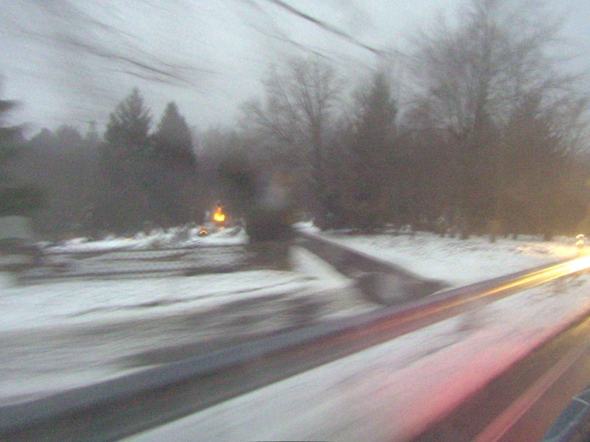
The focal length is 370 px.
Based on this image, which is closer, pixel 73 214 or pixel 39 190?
pixel 39 190

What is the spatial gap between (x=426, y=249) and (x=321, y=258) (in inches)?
243

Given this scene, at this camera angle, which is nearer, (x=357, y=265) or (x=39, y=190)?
(x=357, y=265)

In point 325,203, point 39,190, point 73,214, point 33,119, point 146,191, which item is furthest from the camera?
point 146,191

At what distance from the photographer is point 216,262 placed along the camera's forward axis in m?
11.7

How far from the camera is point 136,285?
35.3ft

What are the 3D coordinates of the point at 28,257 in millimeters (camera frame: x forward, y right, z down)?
(10486, -7675, 1011)

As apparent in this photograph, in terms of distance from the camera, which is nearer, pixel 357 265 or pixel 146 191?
pixel 357 265

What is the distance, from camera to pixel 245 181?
235ft

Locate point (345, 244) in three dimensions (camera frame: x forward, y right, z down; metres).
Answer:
(22.62, 3.12, 1.42)

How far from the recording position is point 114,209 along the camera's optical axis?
1919 inches

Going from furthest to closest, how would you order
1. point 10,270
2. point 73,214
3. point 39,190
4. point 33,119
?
1. point 73,214
2. point 39,190
3. point 10,270
4. point 33,119

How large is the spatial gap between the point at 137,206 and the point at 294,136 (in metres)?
60.6

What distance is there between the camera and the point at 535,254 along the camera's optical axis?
50.5 feet

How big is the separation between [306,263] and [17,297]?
356 inches

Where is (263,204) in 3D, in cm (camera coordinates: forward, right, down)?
(1477, -129, -63)

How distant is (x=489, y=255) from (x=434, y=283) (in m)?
6.14

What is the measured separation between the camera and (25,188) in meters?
17.0

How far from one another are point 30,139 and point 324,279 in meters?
8.74

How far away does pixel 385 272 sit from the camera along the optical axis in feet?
42.4

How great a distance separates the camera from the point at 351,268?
538 inches

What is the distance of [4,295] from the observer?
1001 centimetres

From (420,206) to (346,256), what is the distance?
18.1 m
